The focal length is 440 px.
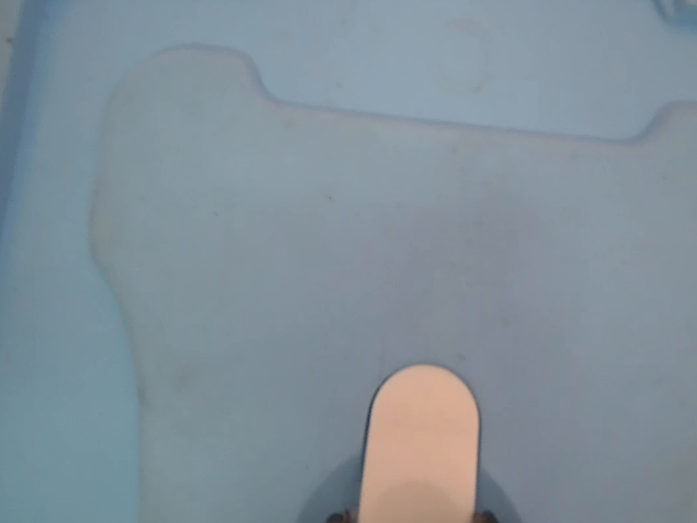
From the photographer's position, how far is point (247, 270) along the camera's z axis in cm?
10.1

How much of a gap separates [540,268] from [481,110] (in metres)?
0.036

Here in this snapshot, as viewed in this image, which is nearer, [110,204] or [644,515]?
[644,515]

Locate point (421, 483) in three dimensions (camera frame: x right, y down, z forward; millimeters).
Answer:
(15, 43, 88)

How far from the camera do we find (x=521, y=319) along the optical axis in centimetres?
9.2

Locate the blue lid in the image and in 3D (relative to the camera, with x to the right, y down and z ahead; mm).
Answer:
[601, 235], at (57, -5, 92)

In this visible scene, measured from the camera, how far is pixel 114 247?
10.5 centimetres

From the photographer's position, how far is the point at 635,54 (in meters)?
0.097

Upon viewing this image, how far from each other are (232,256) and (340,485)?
5.1cm

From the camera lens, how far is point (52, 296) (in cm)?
10.5

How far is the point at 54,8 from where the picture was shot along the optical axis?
0.374 ft

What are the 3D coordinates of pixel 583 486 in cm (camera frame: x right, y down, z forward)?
(4.9, 4.4, 8.4)

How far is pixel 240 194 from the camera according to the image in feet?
0.341

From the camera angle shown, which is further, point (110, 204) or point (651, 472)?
point (110, 204)

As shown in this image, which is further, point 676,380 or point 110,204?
point 110,204

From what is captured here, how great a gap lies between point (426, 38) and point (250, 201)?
53 millimetres

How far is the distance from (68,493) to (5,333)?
3.4 cm

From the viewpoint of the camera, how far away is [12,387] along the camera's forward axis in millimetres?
102
